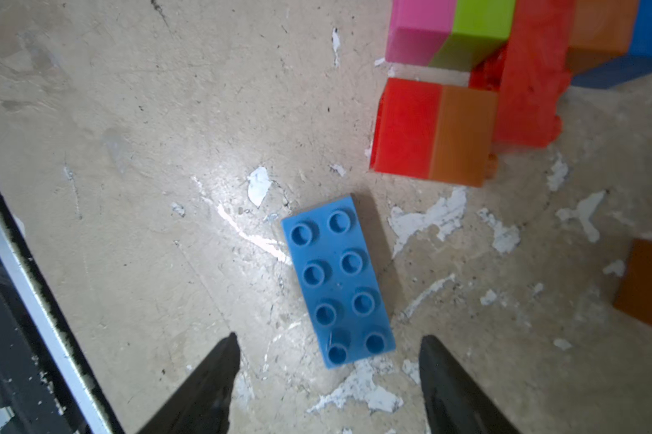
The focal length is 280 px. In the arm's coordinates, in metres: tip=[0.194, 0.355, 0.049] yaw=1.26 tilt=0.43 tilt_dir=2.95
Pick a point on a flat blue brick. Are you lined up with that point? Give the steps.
Flat blue brick: pixel (337, 282)
Where the gripper would land: (330, 324)
Error right in the image ≈ 0.003 m
Error up in the image ≈ 0.016 m
Image right, in the arm's axes = (cos(yaw), sin(yaw)) = (cos(1.26), sin(1.26)) = (0.306, 0.952)
Image up, in the arm's axes = (-sin(yaw), cos(yaw)) = (-0.952, 0.306)
Move = error right · image right + error up · image up = 0.003 · (0.306, 0.952) + 0.016 · (-0.952, 0.306) = (-0.014, 0.008) m
Target = tip + move = (0.194, 0.355) + (-0.014, 0.008) = (0.180, 0.363) m
Distance to move = √((-0.014)² + 0.008²) = 0.016 m
Lined up (within 0.02 m)? 0.016 < 0.02, so yes
